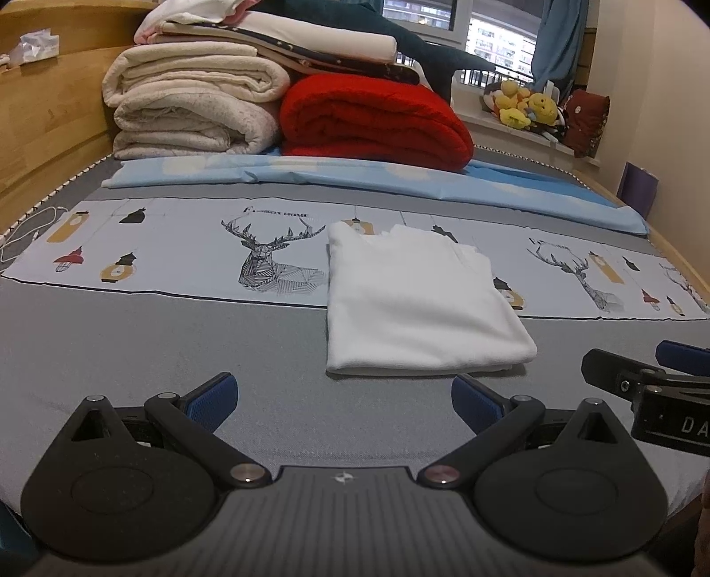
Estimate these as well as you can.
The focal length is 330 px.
- farther from camera: the red blanket at (372, 119) or the small white garment at (413, 301)?
- The red blanket
- I need the actual distance from the red blanket at (372, 119) to the small white garment at (413, 301), not the on-screen one. Roughly is fine.
- Around 65 cm
- What is the direct line distance between the point at (513, 113) and the light blue sheet at (355, 177)? Roughly is fine.
- Around 108 cm
- What distance is the point at (300, 192) from the camera at? Roughly is fine.
- Around 71 cm
- What depth does the camera see the light blue sheet at (355, 177) at? Roughly is fine.
- Around 77 cm
- What's farther from the viewpoint: the point at (349, 417) or the point at (381, 28)?
- The point at (381, 28)
